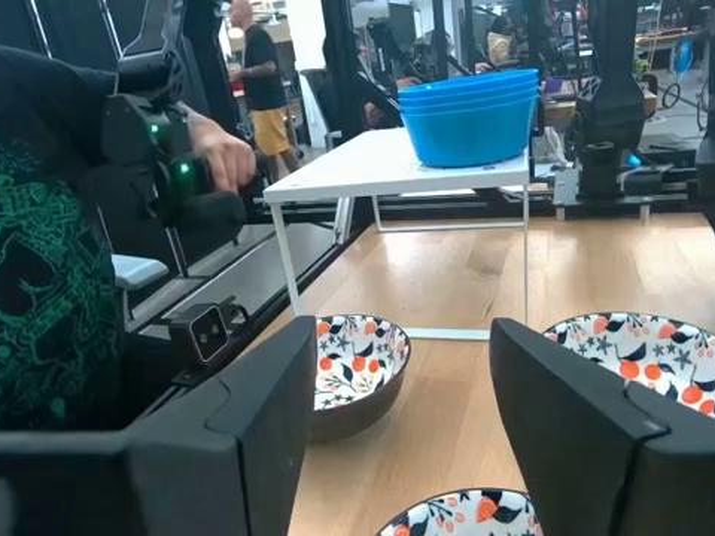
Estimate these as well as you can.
distance, fingertips to the floral bowl at column 364, row 343 - 29.5 cm
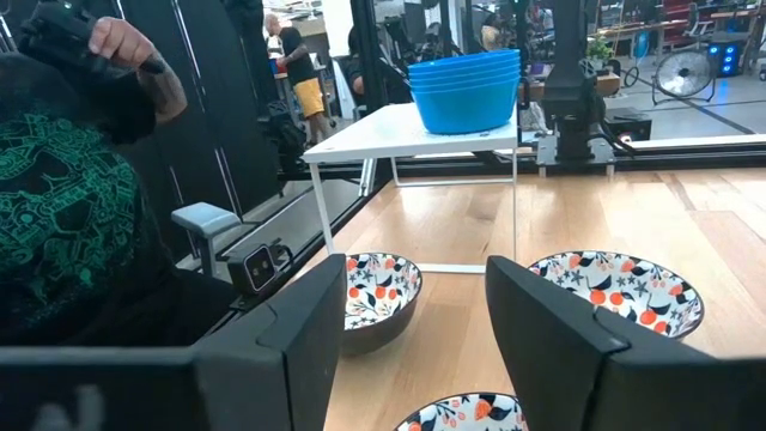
distance, fingertips to the floral bowl at column 626, row 285 - 29.6 cm
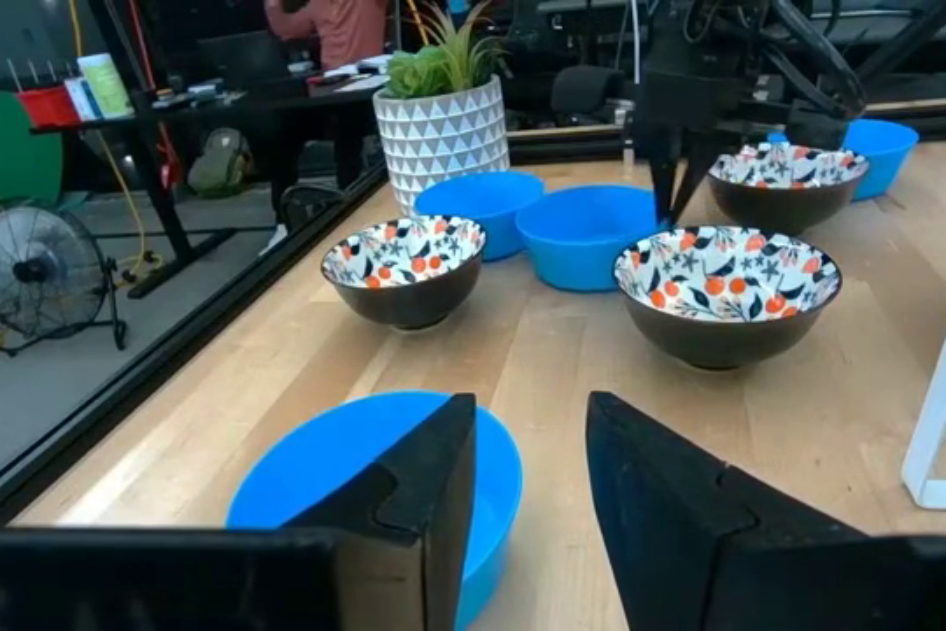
distance, fingertips to the plain blue mini bowl at column 340, row 440 - 19.2 cm
